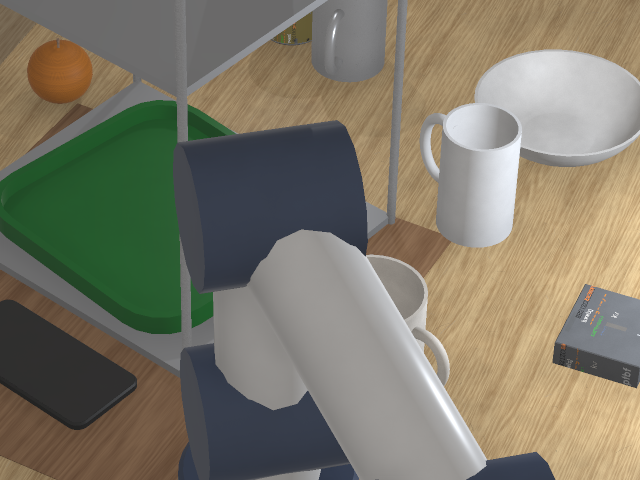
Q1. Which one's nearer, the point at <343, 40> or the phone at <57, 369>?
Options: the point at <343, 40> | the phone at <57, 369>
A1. the phone at <57, 369>

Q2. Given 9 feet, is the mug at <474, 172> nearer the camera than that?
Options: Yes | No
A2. Yes

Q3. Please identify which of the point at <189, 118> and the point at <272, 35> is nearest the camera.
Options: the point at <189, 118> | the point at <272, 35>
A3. the point at <272, 35>

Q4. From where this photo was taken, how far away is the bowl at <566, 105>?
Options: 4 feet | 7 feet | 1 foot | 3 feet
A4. 7 feet

